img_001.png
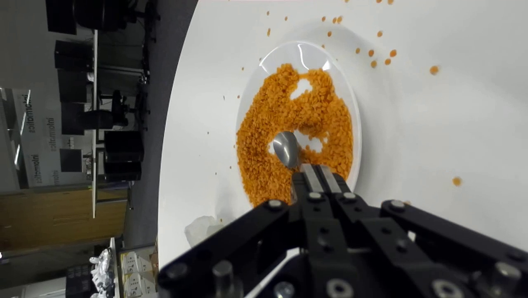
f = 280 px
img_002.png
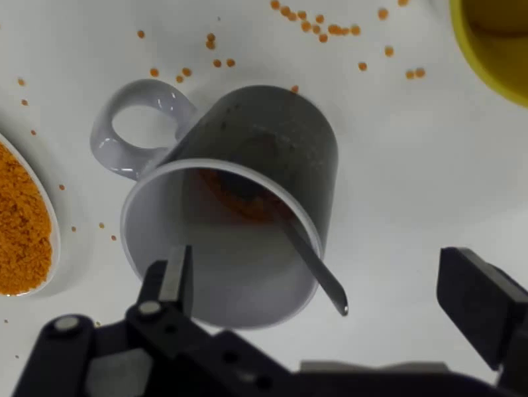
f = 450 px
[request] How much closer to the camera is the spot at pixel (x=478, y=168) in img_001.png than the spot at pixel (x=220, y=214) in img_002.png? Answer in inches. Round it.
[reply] 5 inches
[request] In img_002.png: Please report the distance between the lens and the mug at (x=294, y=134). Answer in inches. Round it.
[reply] 8 inches
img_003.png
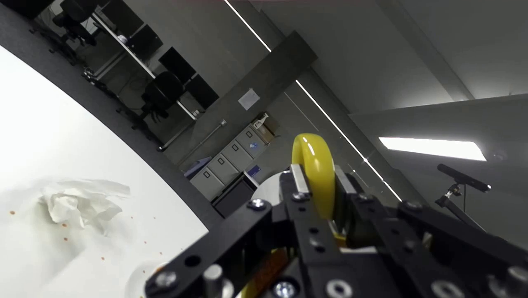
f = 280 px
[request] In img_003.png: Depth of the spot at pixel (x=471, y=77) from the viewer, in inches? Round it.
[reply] 100 inches
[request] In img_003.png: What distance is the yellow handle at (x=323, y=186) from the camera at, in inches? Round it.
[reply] 6 inches
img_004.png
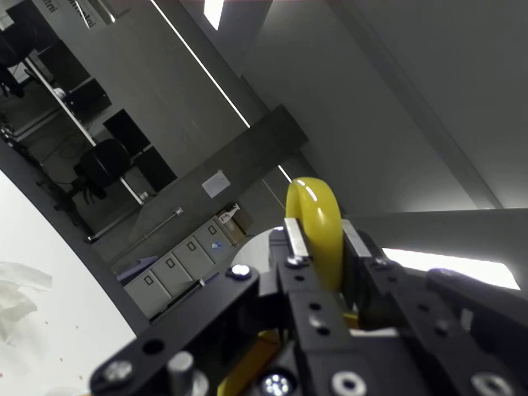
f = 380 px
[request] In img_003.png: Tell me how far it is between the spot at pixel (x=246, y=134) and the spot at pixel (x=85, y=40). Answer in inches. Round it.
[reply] 103 inches
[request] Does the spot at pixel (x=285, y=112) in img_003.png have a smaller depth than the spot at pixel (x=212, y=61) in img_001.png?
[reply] no
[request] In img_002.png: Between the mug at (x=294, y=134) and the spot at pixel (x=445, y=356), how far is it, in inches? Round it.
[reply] 8 inches
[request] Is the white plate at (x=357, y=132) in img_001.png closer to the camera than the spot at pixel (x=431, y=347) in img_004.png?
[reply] no
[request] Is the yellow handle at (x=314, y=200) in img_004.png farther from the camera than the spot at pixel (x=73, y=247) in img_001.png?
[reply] no
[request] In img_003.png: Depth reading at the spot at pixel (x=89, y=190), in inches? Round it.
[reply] 15 inches
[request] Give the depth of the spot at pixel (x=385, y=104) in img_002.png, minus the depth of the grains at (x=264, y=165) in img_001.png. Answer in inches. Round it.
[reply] -3 inches
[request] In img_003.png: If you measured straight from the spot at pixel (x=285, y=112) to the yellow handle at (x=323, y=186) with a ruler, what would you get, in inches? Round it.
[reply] 188 inches
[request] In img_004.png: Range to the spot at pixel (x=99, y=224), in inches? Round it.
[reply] 173 inches
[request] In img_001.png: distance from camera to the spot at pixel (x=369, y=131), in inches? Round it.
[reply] 8 inches
